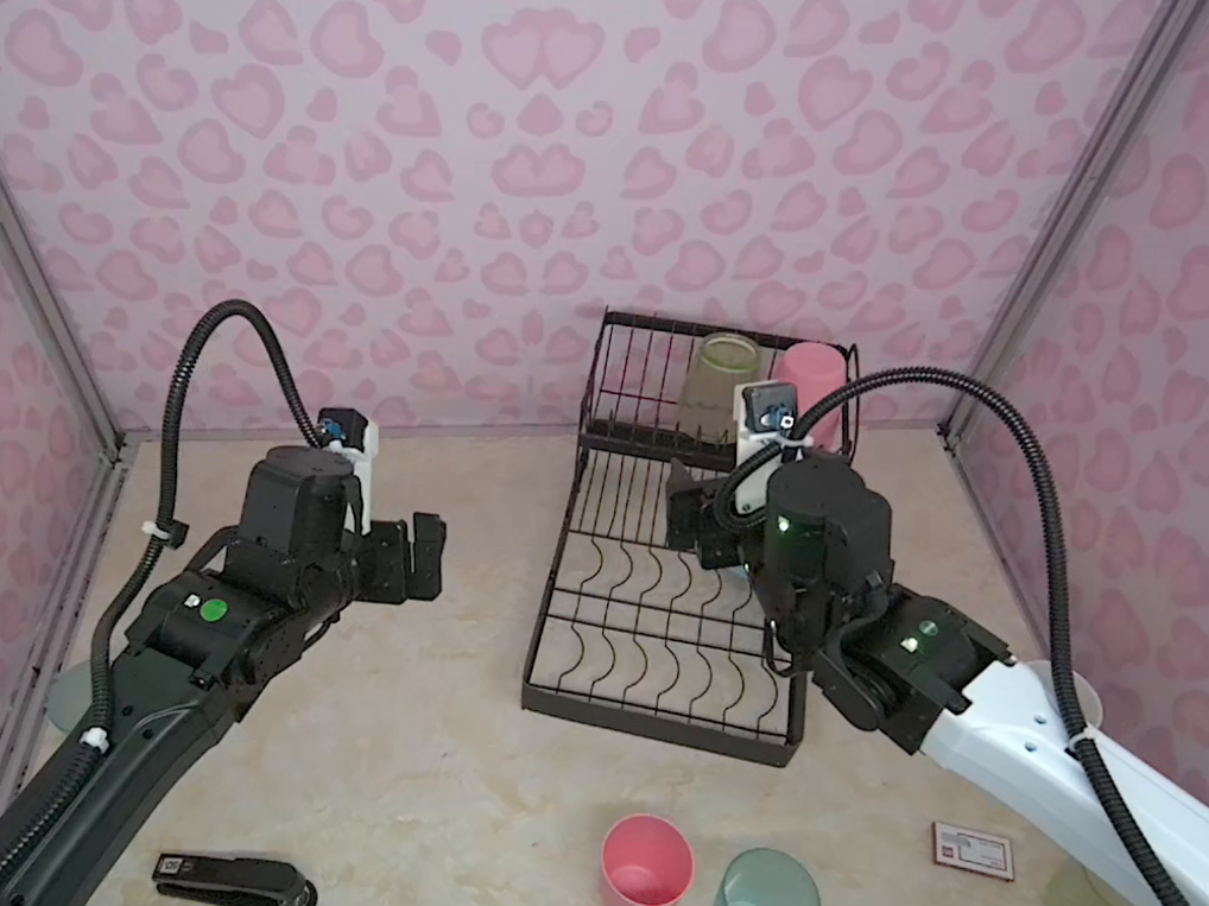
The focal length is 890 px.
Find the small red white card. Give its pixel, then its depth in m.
(948, 844), 0.859 m
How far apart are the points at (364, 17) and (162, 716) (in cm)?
71.1
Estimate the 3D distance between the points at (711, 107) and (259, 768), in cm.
83.8
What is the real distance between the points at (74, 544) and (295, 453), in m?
0.693
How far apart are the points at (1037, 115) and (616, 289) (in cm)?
47.0
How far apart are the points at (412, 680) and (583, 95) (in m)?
0.649
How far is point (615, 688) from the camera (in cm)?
95.9
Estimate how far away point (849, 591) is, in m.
0.528
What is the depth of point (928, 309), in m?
1.122
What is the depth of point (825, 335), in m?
1.152
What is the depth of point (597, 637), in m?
1.000
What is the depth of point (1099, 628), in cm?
100.5
